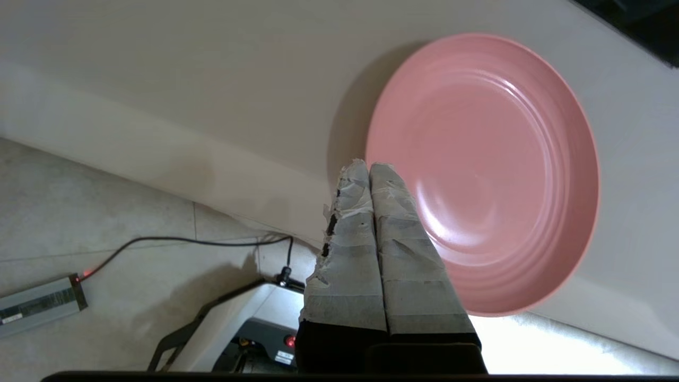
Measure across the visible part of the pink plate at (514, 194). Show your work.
Actual span ≈ 19.7 cm
Endpoints: (418, 51), (569, 275)
Span in pixels = √((569 − 418)² + (275 − 51)²) = 270 px
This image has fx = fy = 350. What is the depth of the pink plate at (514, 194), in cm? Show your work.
Depth = focal length × actual span ÷ span in pixels = 350 × 19.7 ÷ 270 = 25.5 cm
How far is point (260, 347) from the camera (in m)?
0.874
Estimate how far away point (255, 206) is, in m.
0.218
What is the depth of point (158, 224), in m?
1.020
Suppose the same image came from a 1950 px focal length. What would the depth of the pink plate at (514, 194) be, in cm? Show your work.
Depth = focal length × actual span ÷ span in pixels = 1950 × 19.7 ÷ 270 = 142.3 cm
